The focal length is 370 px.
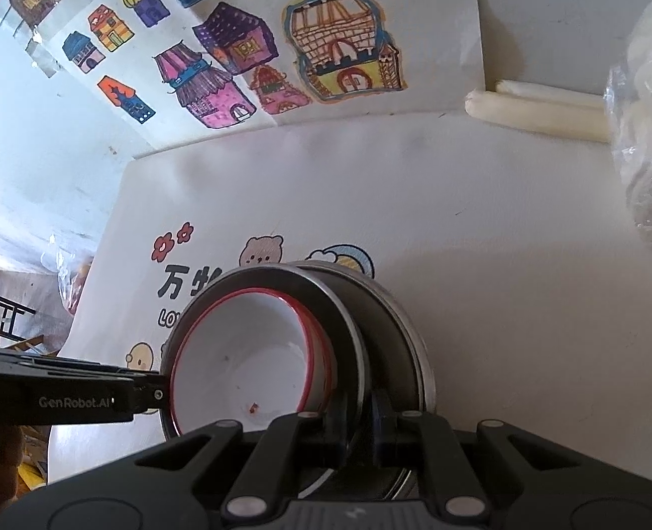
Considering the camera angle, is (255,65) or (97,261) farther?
(97,261)

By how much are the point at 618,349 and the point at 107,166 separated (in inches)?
25.11

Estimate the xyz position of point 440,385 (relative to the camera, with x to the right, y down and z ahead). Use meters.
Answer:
(0.065, 0.067, 0.194)

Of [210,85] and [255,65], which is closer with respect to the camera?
[255,65]

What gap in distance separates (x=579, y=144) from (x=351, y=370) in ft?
0.736

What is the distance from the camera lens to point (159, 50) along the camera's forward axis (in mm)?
270

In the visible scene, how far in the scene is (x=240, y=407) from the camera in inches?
6.84

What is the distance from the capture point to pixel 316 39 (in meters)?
0.245

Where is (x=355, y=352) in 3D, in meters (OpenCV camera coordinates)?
(0.012, 0.035, 0.145)

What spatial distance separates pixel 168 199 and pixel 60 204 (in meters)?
0.541

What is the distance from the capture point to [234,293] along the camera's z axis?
0.585ft

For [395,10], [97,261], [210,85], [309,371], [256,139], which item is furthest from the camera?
[97,261]

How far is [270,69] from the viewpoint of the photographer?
0.921ft

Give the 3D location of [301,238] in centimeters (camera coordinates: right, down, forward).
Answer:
(-1.9, -2.0, 27.7)

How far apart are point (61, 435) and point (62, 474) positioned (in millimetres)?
50

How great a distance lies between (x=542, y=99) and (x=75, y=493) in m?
0.306

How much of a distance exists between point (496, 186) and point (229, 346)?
7.62 inches

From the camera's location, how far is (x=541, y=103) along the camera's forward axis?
211mm

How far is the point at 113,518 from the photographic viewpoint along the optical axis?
43 millimetres

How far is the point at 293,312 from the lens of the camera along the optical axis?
159mm

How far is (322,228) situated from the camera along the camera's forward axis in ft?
0.896

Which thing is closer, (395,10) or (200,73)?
(395,10)

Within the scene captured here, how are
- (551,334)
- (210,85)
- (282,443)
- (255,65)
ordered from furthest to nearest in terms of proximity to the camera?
1. (210,85)
2. (255,65)
3. (551,334)
4. (282,443)
